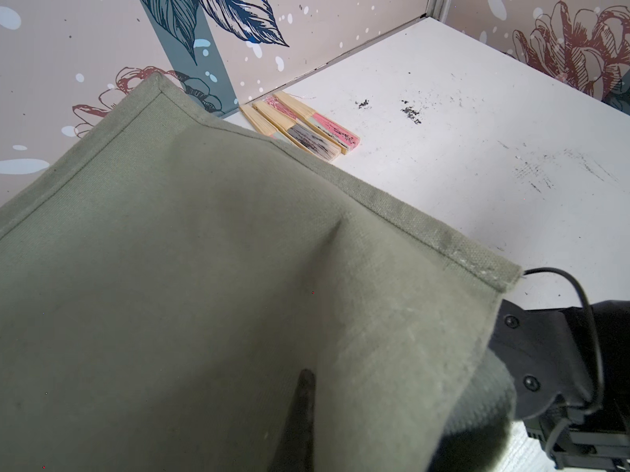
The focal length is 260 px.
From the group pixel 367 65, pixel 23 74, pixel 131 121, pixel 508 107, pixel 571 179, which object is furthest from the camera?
pixel 367 65

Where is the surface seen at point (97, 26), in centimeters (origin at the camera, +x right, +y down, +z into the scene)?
(-30.5, -27.6, 36.7)

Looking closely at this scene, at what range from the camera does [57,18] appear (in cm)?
34.1

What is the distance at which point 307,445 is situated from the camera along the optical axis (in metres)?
0.062

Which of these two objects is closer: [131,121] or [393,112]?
[131,121]

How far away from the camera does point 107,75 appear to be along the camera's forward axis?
16.01 inches

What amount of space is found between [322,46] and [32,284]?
639 millimetres

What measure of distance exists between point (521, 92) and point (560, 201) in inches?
9.72

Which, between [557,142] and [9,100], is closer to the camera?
[9,100]

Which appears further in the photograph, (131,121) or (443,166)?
(443,166)

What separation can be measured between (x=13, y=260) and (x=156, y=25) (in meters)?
0.426

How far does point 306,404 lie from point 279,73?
0.623 meters

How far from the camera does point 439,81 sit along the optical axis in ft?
1.758

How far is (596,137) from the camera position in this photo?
17.37 inches

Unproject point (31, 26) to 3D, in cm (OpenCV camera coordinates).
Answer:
(-36.1, -25.0, 33.3)

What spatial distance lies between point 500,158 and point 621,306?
0.351 metres

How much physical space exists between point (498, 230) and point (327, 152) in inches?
10.92

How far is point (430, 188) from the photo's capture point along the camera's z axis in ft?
1.344

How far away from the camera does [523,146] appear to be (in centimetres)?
44.0

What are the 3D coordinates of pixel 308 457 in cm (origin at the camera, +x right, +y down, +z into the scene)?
(-0.1, 4.6, 5.9)

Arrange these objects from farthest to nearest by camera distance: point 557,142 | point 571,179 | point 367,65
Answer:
1. point 367,65
2. point 557,142
3. point 571,179

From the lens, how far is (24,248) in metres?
0.135

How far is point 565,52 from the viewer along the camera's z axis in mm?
529
